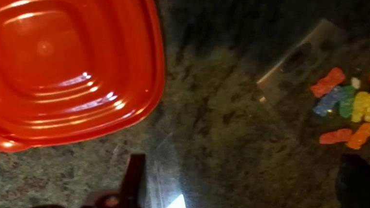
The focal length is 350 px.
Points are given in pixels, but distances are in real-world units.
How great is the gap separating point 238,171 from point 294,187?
0.221 ft

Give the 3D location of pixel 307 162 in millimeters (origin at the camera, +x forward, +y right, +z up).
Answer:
(347, 119, -58)

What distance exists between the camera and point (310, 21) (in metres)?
0.28

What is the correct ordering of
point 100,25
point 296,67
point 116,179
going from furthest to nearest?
point 116,179 > point 296,67 > point 100,25

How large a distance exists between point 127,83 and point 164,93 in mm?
33

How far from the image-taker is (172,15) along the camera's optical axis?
0.844ft

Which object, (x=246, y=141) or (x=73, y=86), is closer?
(x=73, y=86)

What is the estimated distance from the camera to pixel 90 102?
27.1 cm

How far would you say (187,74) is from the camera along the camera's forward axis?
0.28 metres

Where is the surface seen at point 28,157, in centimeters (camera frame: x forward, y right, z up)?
(29.5, -13.3, -4.6)

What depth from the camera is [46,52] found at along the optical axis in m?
0.25

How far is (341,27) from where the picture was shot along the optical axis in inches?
11.13

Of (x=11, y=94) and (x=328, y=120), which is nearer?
(x=11, y=94)

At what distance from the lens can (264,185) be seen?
35.5cm

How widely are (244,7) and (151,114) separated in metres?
0.11

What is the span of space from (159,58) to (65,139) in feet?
0.33

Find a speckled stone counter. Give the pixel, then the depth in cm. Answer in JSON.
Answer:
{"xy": [210, 102], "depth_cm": 29.8}

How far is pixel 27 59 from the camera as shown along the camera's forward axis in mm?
247
